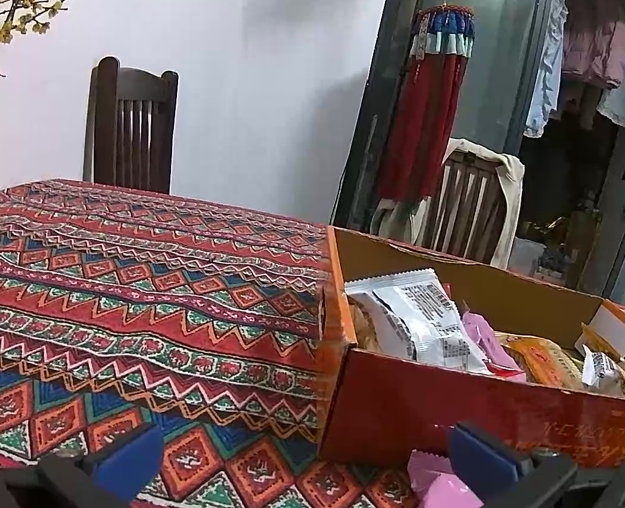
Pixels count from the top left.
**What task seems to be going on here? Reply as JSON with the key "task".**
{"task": "handling wrapped packets at an open box, probably putting them in or taking them out"}

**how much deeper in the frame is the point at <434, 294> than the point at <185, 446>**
Around 0.054 m

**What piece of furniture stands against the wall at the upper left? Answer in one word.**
Chair

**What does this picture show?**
A gripper's camera looks across a table with a colourful patterned cloth towards an open box of wrapped packets, with wooden chairs and hanging fabric in the background.

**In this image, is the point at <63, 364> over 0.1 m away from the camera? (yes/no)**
Yes

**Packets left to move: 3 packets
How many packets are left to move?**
3 packets

